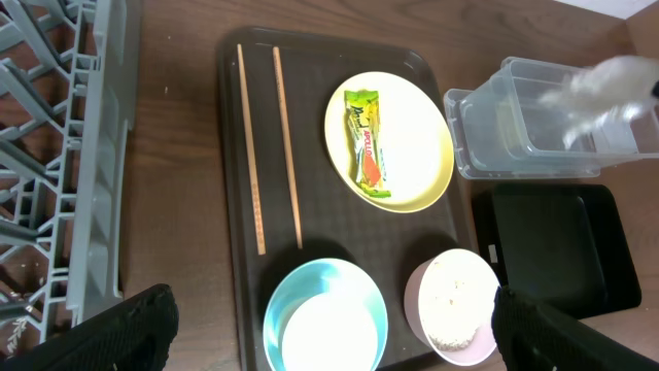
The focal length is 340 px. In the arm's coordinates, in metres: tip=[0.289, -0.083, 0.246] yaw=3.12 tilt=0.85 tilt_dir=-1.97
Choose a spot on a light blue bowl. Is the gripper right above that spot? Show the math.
Light blue bowl: at (323, 276)
Going straight down, the gripper lands at: (225, 296)
Gap right in the image ≈ 0.083 m
Gap up in the image ≈ 0.019 m
Image right, in the arm's axes = (cos(yaw), sin(yaw)) = (cos(3.12), sin(3.12)) = (-1.000, 0.022)
Image up, in the arm's axes = (-sin(yaw), cos(yaw)) = (-0.022, -1.000)
Move = gap right · image right + gap up · image up = 0.083 · (-1.000, 0.022) + 0.019 · (-0.022, -1.000) = (-0.083, -0.017) m
Target = tip + move = (0.289, -0.083) + (-0.083, -0.017) = (0.206, -0.100) m
Length of the move = √((-0.083)² + (-0.017)²) = 0.085 m
Lined up (within 0.02 m)? 0.085 ≥ 0.02, so no
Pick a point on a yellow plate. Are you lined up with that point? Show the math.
Yellow plate: at (415, 135)
Going straight down, the gripper lands at: (225, 296)
Gap right in the image ≈ 0.225 m
Gap up in the image ≈ 0.209 m
Image right, in the arm's axes = (cos(yaw), sin(yaw)) = (cos(3.12), sin(3.12)) = (-1.000, 0.022)
Image up, in the arm's axes = (-sin(yaw), cos(yaw)) = (-0.022, -1.000)
Move = gap right · image right + gap up · image up = 0.225 · (-1.000, 0.022) + 0.209 · (-0.022, -1.000) = (-0.230, -0.204) m
Target = tip + move = (0.289, -0.083) + (-0.230, -0.204) = (0.059, -0.287) m
Length of the move = √((-0.230)² + (-0.204)²) = 0.307 m
Lined up (within 0.02 m)? 0.307 ≥ 0.02, so no
